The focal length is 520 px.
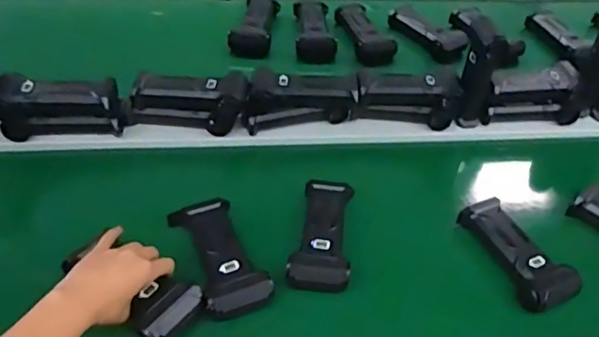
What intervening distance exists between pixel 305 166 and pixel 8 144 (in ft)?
1.429

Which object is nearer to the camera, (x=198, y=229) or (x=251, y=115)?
(x=198, y=229)

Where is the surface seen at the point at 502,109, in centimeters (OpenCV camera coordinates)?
(31.3, -8.9, 79.5)

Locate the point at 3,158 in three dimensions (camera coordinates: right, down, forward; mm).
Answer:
(-446, -13, 817)

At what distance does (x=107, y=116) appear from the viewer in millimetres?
751

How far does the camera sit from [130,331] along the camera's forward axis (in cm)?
54.5

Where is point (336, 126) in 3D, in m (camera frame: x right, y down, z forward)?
(0.058, -0.063, 0.808)

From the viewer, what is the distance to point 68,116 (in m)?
0.750

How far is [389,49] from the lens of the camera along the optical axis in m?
0.959

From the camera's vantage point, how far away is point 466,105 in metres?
0.790

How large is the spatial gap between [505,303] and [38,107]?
65.9 centimetres

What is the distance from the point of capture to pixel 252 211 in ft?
2.877

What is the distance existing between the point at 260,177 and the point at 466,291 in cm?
39.2

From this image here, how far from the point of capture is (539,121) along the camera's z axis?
839 millimetres

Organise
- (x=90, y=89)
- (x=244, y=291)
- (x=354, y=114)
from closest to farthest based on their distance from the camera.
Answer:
(x=244, y=291) < (x=90, y=89) < (x=354, y=114)

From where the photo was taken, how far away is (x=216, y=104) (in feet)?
2.443

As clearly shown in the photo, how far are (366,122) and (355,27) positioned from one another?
9.96 inches

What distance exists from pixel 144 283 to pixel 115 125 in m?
0.308

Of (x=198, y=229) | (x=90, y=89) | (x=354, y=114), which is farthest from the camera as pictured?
(x=354, y=114)

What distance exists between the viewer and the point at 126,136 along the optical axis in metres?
0.788

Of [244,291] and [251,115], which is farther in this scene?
[251,115]

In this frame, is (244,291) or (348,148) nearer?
(244,291)

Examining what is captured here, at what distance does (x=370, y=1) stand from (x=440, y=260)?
28.34 inches
